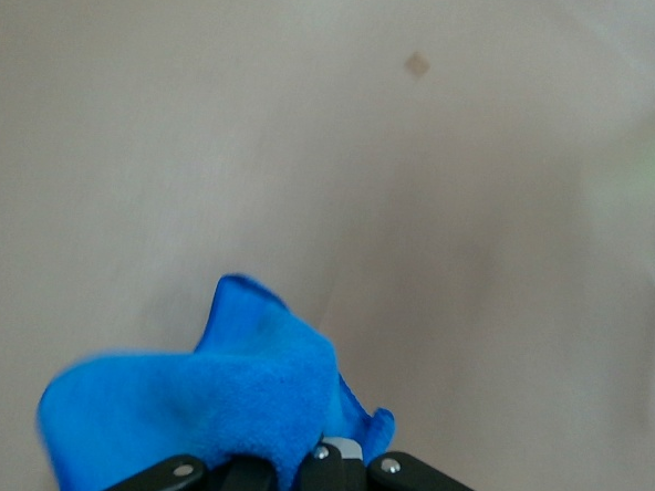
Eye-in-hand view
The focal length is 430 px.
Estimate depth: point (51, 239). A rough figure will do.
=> Around 12 in.
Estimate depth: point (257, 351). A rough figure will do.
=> Around 6 in.
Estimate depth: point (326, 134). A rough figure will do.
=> Around 16 in.
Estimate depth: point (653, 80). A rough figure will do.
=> Around 26 in.
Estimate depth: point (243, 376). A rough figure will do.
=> Around 5 in.
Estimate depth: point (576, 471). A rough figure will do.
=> Around 16 in.
